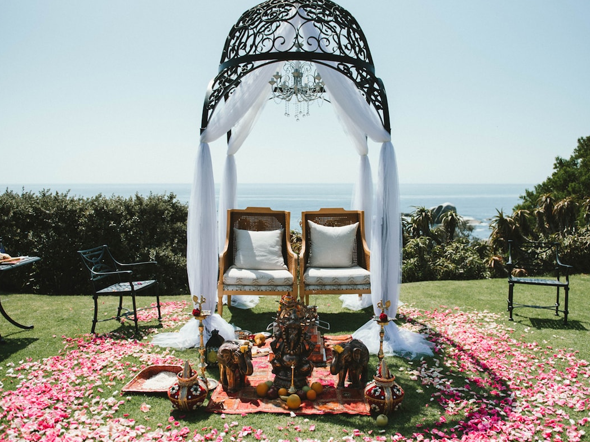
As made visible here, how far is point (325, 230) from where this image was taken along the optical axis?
226 inches

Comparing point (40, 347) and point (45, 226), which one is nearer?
point (40, 347)

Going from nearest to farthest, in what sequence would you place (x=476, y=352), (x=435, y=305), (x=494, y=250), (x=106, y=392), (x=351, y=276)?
(x=106, y=392)
(x=476, y=352)
(x=351, y=276)
(x=435, y=305)
(x=494, y=250)

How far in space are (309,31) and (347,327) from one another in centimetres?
356

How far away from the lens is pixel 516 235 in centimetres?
1060

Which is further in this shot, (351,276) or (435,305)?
(435,305)

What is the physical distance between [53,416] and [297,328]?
5.90ft

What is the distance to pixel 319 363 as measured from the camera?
3.96 metres

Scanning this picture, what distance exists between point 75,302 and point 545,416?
586 centimetres

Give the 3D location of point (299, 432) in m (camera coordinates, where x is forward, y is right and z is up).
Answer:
(2.88, 0.03, -1.40)

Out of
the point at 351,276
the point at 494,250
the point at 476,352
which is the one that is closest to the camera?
the point at 476,352

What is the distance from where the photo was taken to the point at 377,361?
410 cm

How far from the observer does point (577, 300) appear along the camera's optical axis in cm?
599

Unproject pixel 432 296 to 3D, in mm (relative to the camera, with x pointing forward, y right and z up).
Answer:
(6566, 2114, -1156)

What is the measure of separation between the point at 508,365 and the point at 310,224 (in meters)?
2.92

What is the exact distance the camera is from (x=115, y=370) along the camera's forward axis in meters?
3.85

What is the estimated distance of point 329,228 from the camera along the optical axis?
19.0 feet

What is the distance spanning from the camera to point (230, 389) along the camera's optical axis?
3.43m

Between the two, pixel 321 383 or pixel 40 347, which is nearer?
pixel 321 383

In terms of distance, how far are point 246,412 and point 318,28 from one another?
390 centimetres

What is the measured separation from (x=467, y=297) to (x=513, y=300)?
0.67 metres

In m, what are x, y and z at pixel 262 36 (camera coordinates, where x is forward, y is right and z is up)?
(4.64, -0.35, 2.00)

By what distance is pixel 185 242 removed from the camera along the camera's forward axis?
25.3 feet
